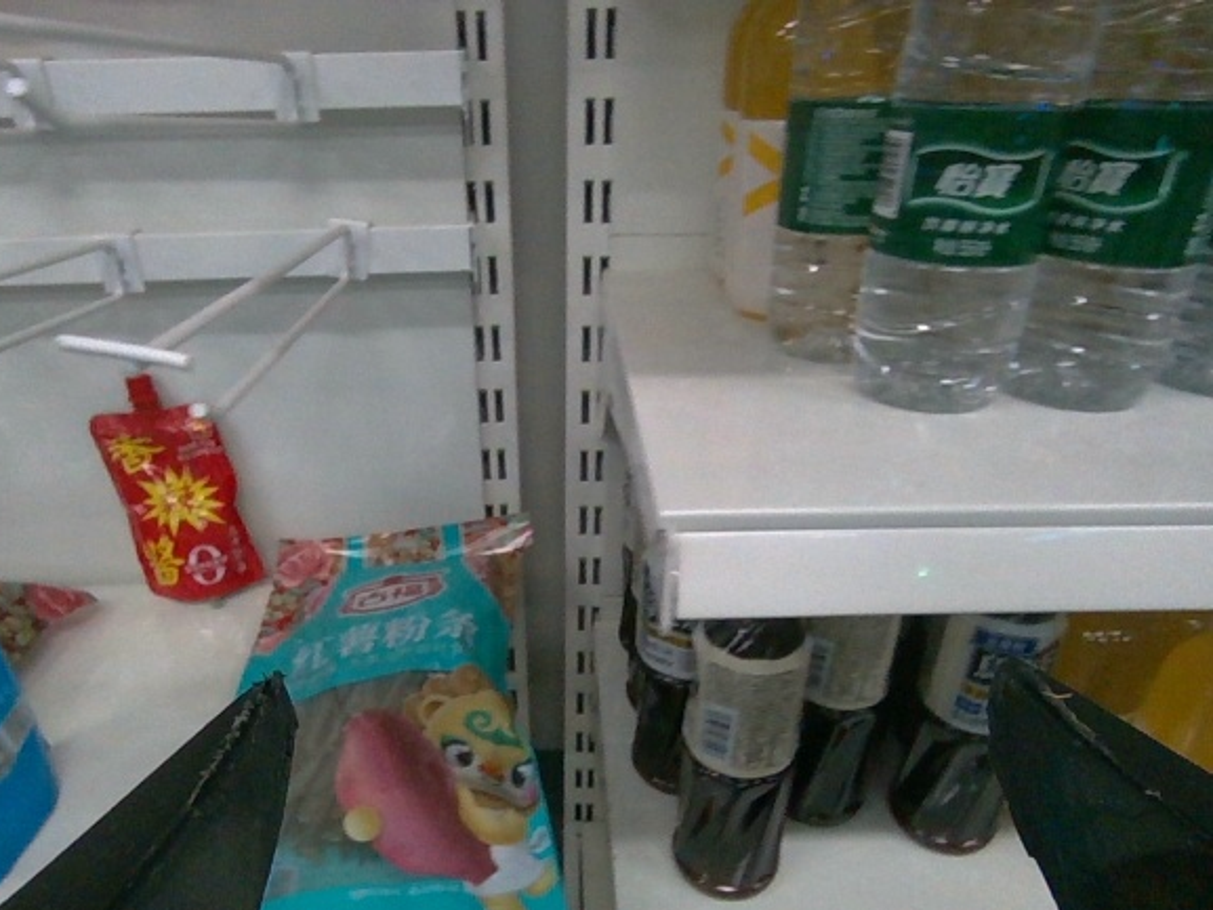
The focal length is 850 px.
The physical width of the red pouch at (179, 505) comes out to 8.6 centimetres.
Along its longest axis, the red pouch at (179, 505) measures 17.6 centimetres.
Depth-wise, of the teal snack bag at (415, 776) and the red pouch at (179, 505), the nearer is the teal snack bag.
